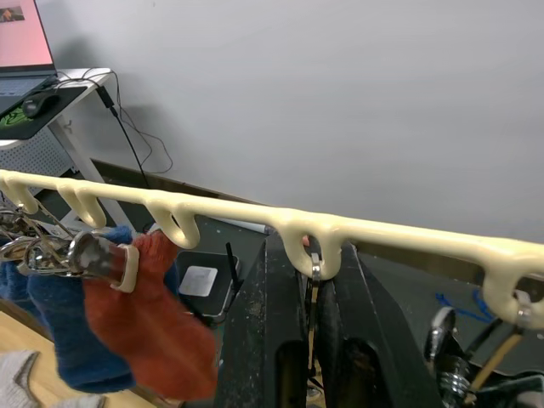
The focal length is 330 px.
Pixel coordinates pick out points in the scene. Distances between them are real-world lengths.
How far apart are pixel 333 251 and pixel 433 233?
0.020 meters

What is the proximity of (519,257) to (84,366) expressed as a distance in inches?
7.51

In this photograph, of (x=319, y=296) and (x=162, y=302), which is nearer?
(x=319, y=296)

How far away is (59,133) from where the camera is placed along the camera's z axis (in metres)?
0.951

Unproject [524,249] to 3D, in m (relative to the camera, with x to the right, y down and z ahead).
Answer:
(0.048, 0.009, 0.063)

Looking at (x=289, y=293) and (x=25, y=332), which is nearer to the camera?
(x=289, y=293)

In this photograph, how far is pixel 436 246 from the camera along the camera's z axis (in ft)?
0.212

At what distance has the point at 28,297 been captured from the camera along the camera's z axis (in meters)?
0.156

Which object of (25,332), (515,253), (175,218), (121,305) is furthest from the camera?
(25,332)

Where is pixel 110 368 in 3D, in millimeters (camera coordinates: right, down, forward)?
(-84, 85, 168)

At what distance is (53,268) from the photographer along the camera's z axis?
0.112 m

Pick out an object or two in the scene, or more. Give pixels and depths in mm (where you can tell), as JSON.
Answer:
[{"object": "laptop", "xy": [21, 34]}, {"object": "small metal clip", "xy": [315, 265], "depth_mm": 73}]

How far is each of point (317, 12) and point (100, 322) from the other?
77.2 centimetres

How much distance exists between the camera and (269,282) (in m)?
0.070

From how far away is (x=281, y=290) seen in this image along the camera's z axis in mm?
68

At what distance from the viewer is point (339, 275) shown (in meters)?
0.072

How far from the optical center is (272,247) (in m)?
0.080

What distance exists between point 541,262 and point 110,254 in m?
0.119
